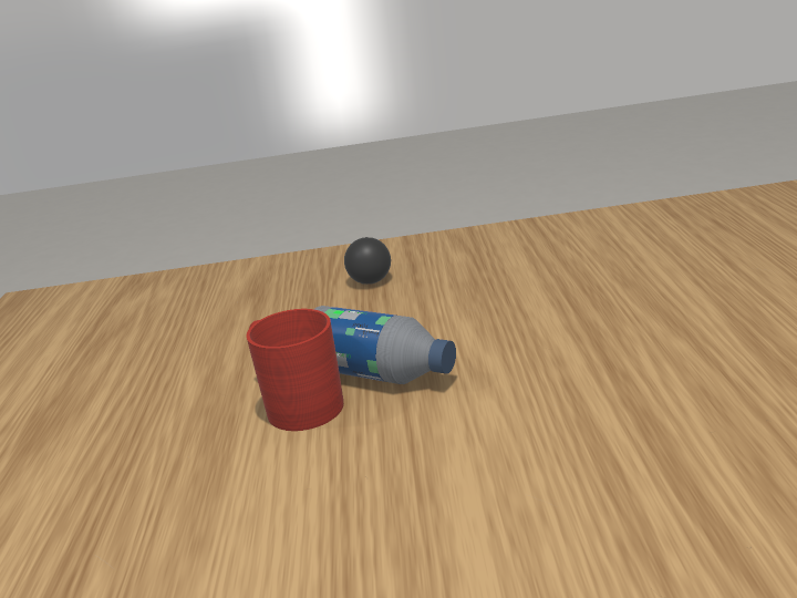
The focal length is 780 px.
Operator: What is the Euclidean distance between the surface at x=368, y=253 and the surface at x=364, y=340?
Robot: Around 9.0 inches
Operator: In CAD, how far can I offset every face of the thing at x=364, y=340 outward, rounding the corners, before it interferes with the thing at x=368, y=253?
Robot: Around 5.5 inches
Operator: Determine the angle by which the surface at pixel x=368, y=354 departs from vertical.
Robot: Around 16 deg
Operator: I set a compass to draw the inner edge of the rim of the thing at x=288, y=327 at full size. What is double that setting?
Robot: Around 2.7 inches
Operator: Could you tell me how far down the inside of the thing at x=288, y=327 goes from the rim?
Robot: Around 3.0 inches
